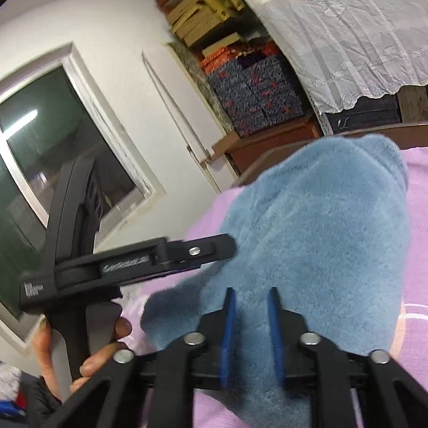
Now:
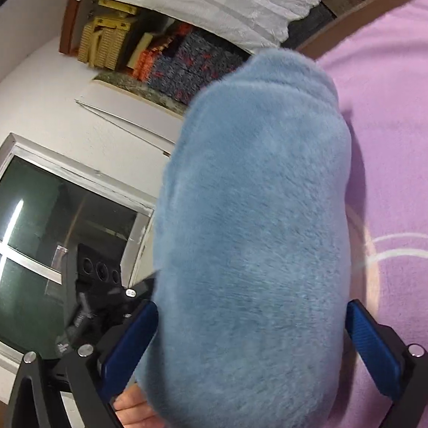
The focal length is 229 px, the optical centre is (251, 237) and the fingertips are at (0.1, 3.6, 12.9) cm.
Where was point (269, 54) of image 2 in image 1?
[382, 139]
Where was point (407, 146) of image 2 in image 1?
out of view
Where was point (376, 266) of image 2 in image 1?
[404, 321]
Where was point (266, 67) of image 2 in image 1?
[380, 149]
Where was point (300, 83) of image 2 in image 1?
[396, 175]
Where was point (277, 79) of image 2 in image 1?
[385, 164]
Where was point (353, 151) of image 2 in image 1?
[410, 240]
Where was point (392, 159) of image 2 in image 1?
out of view
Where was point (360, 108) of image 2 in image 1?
[415, 210]
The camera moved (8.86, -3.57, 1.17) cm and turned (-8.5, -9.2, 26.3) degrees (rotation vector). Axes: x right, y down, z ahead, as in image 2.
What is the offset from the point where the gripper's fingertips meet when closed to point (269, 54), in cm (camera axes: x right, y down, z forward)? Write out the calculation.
Match in image 1: (382, 139)
Lens distortion: too large to triangulate
Depth by eye ≈ 12.9 cm
Right of the camera ≈ 1.3 cm
Down from the camera ≈ -13.6 cm
Offset = (right, down, depth) − fingertips = (1.3, -13.6, 12.9) − (0.1, 3.6, 12.9) = (1.2, -17.2, 0.0) cm
Between the fingers? no
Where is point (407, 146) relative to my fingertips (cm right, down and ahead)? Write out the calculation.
Match in image 1: out of view, so can't triangulate
Depth by eye ≈ 11.8 cm
Right of the camera ≈ 10.5 cm
Down from the camera ≈ -6.1 cm
Offset = (right, down, depth) − fingertips = (10.5, -6.1, 11.8) − (0.1, 3.6, 12.9) = (10.4, -9.7, -1.1) cm
Between the fingers? no
